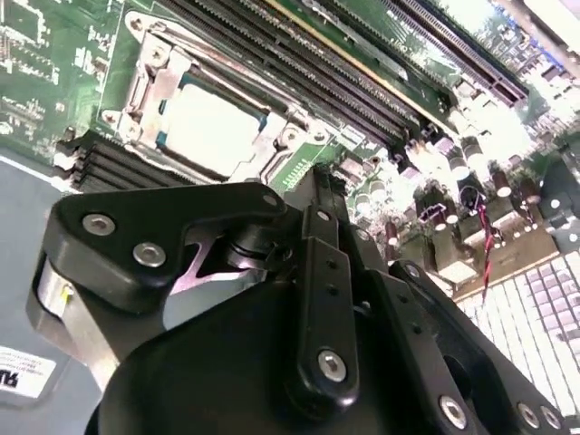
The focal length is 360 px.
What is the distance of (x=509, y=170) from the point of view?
0.585 ft

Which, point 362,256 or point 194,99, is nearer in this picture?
point 362,256

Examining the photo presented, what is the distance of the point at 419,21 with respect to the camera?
127 mm

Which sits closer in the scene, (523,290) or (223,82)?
(223,82)

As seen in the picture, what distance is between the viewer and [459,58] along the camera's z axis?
134mm

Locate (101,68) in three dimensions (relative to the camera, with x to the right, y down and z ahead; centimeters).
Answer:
(-8.8, -6.9, 16.7)

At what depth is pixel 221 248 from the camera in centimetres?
10.8

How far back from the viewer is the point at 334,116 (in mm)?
170

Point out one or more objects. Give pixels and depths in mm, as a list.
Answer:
- cpu [207, 122]: 172 mm

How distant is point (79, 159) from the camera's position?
19.5 cm

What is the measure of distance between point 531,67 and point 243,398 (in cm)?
16.1

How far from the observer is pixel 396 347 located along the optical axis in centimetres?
7.6

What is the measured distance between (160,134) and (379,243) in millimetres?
145

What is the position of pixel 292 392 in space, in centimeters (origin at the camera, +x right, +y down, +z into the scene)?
(0.1, 3.0, 6.1)

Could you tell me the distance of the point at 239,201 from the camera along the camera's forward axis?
10.5cm

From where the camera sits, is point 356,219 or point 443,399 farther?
point 356,219

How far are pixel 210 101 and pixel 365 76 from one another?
6.9cm

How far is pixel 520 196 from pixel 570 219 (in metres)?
0.024
